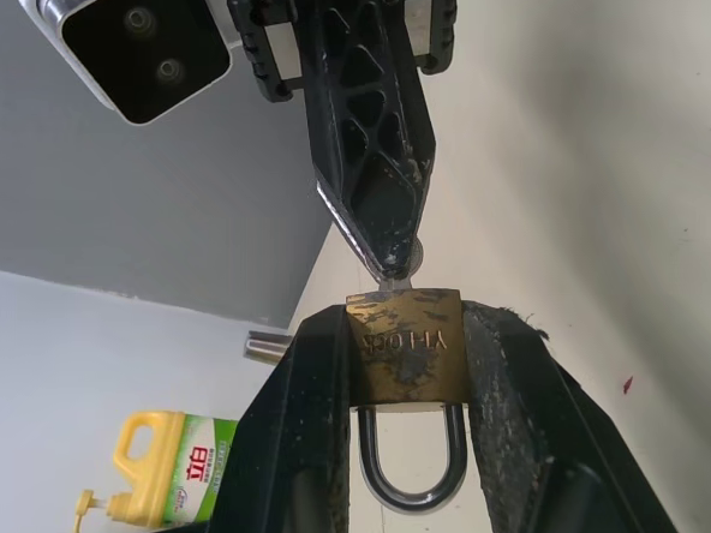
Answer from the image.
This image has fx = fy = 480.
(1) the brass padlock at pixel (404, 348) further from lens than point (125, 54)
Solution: No.
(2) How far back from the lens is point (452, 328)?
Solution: About 90 mm.
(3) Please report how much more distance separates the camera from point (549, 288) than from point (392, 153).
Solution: About 103 mm.
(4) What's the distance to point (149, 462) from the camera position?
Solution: About 548 mm.
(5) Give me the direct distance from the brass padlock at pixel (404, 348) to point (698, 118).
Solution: About 147 mm.
